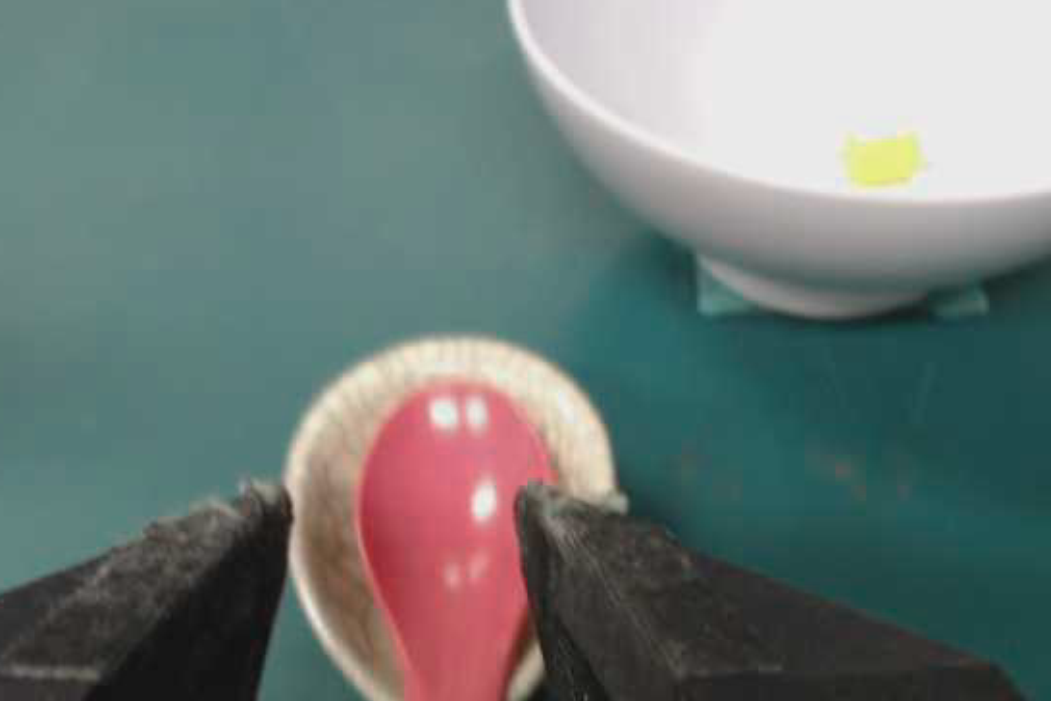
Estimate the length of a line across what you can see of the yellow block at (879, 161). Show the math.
Physical size ≈ 1.8 cm
Edge pixels: (843, 164), (923, 158)
Size in the image = sqrt((923 - 843)^2 + (164 - 158)^2) = 80 px
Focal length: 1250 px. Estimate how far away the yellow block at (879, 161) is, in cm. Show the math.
Depth = focal length * physical size / size in the image = 1250 * 1.8 / 80 = 28.1 cm
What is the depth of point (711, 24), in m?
0.325
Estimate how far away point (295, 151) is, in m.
0.354
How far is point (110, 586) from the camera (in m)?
0.111
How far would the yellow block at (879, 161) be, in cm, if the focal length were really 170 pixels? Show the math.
Depth = focal length * physical size / size in the image = 170 * 1.8 / 80 = 3.8 cm
